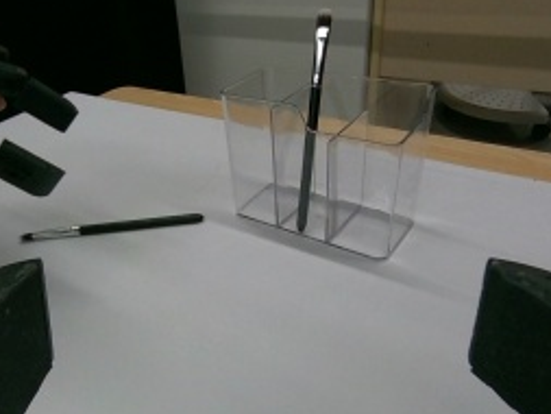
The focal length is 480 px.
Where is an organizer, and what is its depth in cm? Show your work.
Position in the image: (375, 112)
Edge pixels: (230, 153), (418, 172)
Apparent size = √((418 - 230)² + (172 - 153)²) = 189 px
Actual size ≈ 13.0 cm
Depth = focal length · actual size / apparent size = 480 · 13.0 / 189 = 33.0 cm
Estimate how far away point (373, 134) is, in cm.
32.9
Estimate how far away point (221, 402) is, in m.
0.245
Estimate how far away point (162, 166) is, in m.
0.471
